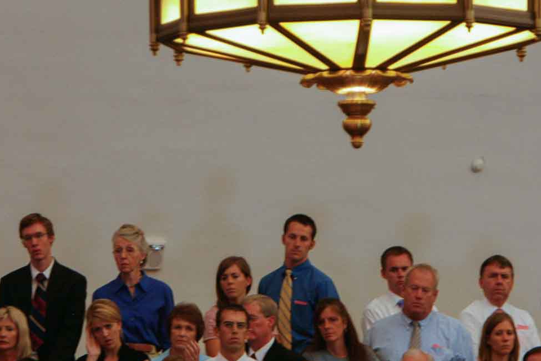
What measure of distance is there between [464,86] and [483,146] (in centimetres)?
38

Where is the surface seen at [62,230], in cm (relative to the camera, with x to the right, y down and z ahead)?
(-114, 27, 1831)

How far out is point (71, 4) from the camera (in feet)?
60.9

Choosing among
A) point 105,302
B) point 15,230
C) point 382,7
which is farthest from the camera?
point 15,230

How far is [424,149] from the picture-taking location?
19.3 m

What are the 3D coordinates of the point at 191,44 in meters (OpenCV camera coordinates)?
(-0.21, -0.36, 8.89)

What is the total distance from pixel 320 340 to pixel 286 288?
42.6 inches

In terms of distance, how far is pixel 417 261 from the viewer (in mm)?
19169

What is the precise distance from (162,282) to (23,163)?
2528mm

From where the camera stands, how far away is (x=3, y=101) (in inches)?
723

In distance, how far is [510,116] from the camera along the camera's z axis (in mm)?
19653

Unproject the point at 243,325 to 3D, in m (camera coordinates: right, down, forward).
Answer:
(-0.12, 0.62, 14.30)

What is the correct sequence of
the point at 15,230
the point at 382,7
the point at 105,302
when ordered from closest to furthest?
the point at 382,7 → the point at 105,302 → the point at 15,230

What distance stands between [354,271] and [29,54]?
225 cm

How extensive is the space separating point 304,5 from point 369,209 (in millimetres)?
11020

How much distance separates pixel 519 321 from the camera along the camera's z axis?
54.1ft

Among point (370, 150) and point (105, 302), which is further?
point (370, 150)

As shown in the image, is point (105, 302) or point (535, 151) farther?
point (535, 151)

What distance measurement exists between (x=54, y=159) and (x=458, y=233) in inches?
99.7

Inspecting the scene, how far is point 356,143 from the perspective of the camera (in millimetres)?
9078

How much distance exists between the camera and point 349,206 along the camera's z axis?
62.6 ft

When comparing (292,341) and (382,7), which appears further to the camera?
(292,341)

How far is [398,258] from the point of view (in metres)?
16.3
